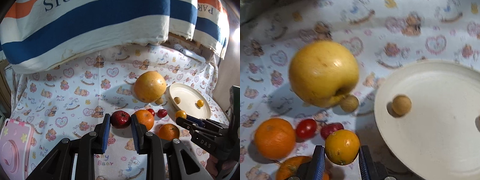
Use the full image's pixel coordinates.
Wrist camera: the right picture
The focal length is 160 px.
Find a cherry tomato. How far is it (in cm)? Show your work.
Pixel: (306, 128)
Edge pixels: (295, 129), (316, 129)
Apparent size = 316 - 295 = 21 px
True size ≈ 2.4 cm
Depth = focal length * true size / apparent size = 160 * 2.4 / 21 = 18.3 cm
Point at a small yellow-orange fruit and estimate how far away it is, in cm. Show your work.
Pixel: (342, 147)
Edge pixels: (342, 129), (342, 165)
Apparent size = 165 - 129 = 36 px
True size ≈ 2.8 cm
Depth = focal length * true size / apparent size = 160 * 2.8 / 36 = 12.4 cm
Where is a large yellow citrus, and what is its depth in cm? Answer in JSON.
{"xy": [323, 74], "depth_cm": 16.9}
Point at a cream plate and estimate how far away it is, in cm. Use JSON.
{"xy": [453, 167], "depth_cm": 11.8}
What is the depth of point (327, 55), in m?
0.171
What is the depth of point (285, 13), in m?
0.202
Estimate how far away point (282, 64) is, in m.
0.273
